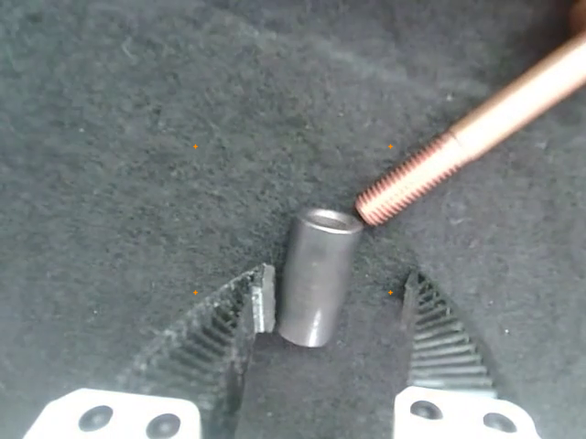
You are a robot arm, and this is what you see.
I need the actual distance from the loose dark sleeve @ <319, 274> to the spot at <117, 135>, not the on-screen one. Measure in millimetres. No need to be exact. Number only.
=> 67
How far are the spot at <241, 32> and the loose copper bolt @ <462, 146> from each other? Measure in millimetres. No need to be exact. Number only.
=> 63
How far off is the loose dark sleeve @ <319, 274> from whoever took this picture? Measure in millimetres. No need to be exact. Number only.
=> 111
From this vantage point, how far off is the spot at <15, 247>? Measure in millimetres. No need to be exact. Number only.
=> 125
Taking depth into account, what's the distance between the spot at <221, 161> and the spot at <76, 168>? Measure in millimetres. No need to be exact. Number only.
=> 41
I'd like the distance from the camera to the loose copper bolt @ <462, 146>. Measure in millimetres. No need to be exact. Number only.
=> 103
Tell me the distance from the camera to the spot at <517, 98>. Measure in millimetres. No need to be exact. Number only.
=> 99
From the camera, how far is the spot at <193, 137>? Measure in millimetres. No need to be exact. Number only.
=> 114
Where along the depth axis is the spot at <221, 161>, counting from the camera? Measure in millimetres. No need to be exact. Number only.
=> 116
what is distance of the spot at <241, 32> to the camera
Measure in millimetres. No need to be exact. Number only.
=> 106
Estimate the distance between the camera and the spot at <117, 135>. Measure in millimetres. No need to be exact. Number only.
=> 114
